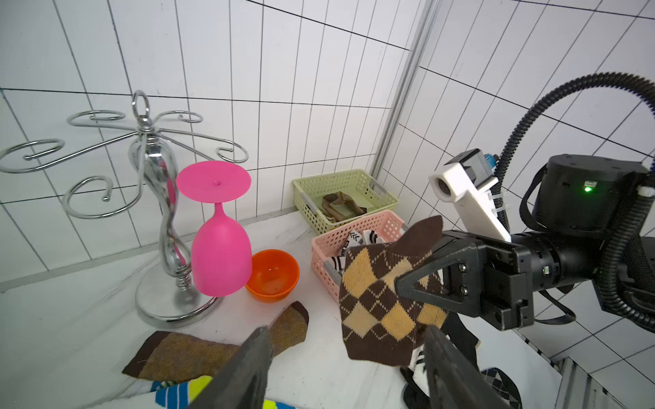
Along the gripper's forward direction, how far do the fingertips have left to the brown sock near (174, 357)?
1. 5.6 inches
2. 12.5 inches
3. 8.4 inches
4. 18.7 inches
1
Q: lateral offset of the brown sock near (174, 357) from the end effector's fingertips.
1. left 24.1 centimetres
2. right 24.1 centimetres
1
